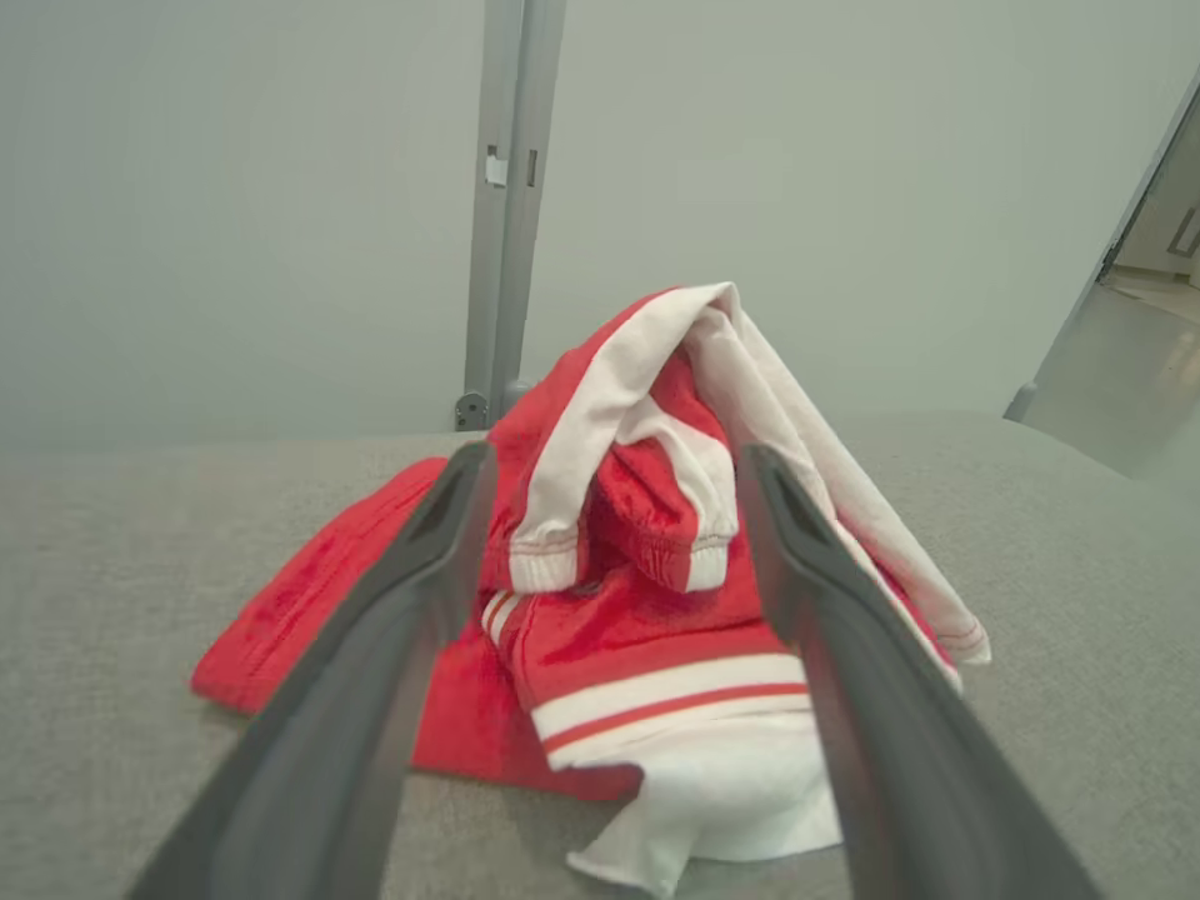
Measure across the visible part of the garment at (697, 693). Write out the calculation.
Actual size: about 18.2 cm
Opposite edges: (500, 423), (810, 848)
Size in the image = sqrt((810 - 500)^2 + (848 - 423)^2) = 526 px
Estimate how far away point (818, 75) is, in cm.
66.9
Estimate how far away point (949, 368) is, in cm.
101.4
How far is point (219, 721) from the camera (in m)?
0.20
